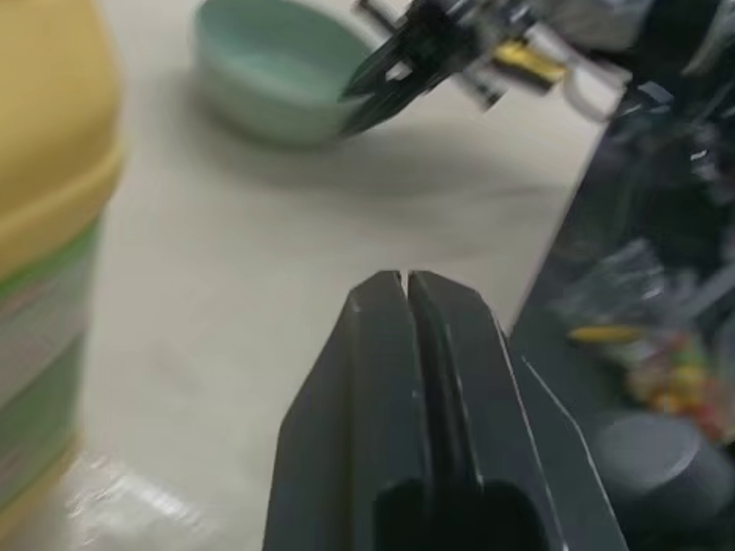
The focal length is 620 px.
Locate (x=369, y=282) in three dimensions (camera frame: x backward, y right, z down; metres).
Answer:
(-0.085, 0.000, 0.001)

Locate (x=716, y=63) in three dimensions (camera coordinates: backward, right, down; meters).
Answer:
(-0.374, 0.214, -0.130)

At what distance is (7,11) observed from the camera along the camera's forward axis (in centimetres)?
9.9

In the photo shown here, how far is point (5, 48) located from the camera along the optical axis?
0.329 ft

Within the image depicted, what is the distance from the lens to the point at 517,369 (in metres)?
0.072

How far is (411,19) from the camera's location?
14.93 inches

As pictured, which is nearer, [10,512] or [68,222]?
[68,222]

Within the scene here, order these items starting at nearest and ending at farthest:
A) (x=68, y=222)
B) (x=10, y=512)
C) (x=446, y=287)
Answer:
(x=446, y=287) < (x=68, y=222) < (x=10, y=512)

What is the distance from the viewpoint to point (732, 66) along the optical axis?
0.369m

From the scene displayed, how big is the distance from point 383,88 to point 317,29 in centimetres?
8.4

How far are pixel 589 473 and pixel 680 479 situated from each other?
1.320 ft

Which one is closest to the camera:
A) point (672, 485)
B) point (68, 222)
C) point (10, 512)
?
point (68, 222)

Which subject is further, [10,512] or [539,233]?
[539,233]

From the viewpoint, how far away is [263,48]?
42.8 cm

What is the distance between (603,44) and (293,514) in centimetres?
41.2

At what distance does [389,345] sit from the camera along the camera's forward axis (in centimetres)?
7.1

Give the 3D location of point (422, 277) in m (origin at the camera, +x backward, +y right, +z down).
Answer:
(-0.086, 0.007, 0.000)

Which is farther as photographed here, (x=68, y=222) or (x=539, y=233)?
(x=539, y=233)

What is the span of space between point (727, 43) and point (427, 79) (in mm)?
181

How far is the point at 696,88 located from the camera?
15.42 inches

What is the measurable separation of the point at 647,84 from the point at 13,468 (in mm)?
418

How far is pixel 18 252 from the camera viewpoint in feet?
0.364
